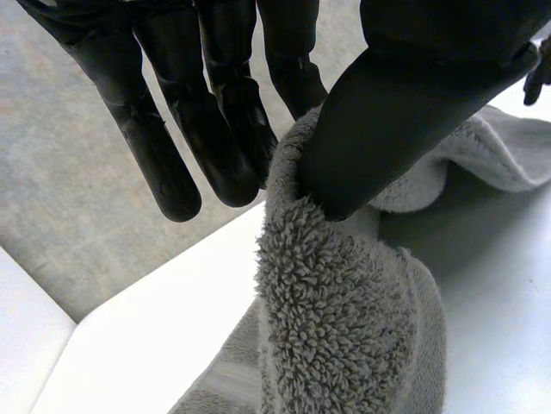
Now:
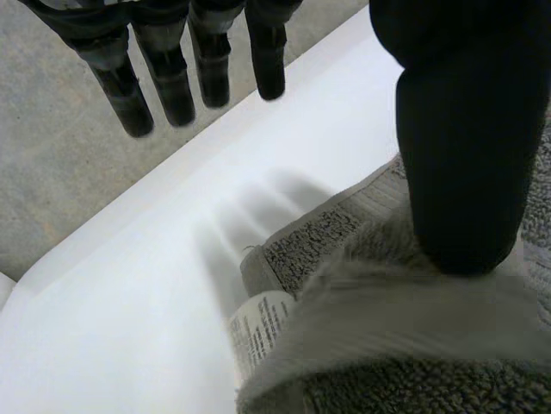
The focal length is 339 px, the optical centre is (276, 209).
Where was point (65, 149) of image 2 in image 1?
[125, 236]
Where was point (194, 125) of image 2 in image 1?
[215, 224]
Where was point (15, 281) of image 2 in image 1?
[77, 323]
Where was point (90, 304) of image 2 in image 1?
[127, 353]
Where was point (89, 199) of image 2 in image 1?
[134, 270]
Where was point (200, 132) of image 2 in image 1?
[218, 229]
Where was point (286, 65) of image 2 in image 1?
hidden
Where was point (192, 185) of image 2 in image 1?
[201, 279]
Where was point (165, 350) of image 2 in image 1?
[162, 389]
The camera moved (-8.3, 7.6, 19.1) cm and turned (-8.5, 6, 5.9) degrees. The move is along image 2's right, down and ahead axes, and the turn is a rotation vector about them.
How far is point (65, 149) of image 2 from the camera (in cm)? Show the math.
Match in image 1: (125, 236)
Lens distortion: small
Corrected for the turn = (125, 236) rotated by (8.5, -6, -5.9) degrees = (82, 204)
Parallax in y = 204 − 149 = 55 px
Pixels from centre = 204 − 209 = -5 px
Depth = (focal length × move down − pixels from centre × move ahead) ÷ parallax = (339 × 7.6 − (-5) × 19.1) ÷ 55 = (2576.4 − (-95.5)) ÷ 55 = 2671.9 ÷ 55 = 48.6 cm
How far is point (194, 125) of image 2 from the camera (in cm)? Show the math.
Match in image 1: (215, 224)
Lens distortion: small
Corrected for the turn = (215, 224) rotated by (8.5, -6, -5.9) degrees = (177, 182)
Parallax in y = 182 − 125 = 57 px
Pixels from centre = 182 − 209 = -27 px
Depth = (focal length × move down − pixels from centre × move ahead) ÷ parallax = (339 × 7.6 − (-27) × 19.1) ÷ 57 = (2576.4 − (-515.7)) ÷ 57 = 3092.1 ÷ 57 = 54.2 cm
